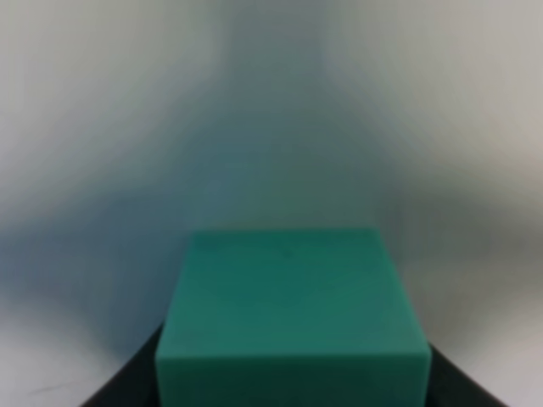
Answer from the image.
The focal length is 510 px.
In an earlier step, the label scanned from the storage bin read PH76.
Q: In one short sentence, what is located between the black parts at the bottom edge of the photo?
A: A block is between the black parts.
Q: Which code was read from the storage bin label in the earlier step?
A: The code PH76
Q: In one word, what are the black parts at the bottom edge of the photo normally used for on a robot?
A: Gripping
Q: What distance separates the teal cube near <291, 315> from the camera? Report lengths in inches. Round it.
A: 3
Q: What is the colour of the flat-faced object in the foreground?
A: Teal green
